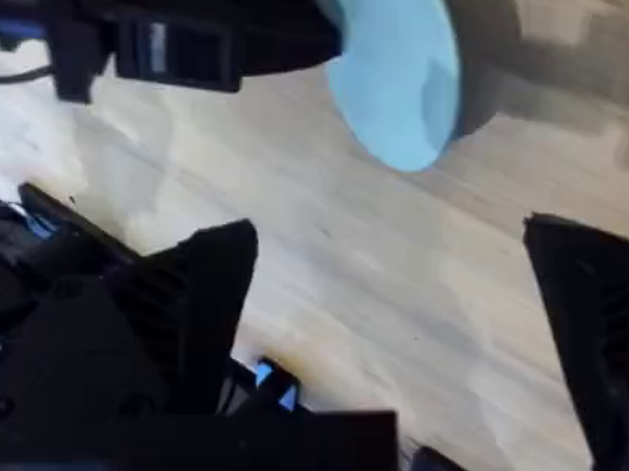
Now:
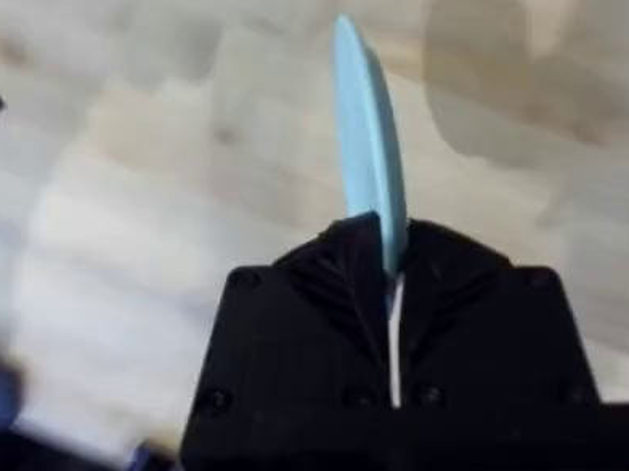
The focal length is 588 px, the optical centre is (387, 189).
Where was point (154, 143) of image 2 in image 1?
hidden
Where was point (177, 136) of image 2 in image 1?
hidden
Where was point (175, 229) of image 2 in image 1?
[264, 158]
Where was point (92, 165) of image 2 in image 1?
hidden
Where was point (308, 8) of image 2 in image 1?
out of view
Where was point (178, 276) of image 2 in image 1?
[273, 208]
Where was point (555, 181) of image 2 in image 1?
out of view
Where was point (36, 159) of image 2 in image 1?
hidden
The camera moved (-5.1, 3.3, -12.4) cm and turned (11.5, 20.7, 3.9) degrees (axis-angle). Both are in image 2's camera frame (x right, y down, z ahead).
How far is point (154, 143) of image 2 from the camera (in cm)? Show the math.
In image 1: hidden, so can't triangulate
Depth by eye ≈ 44.2 cm
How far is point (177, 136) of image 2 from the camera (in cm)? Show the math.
In image 1: hidden, so can't triangulate
Depth by eye ≈ 43.6 cm
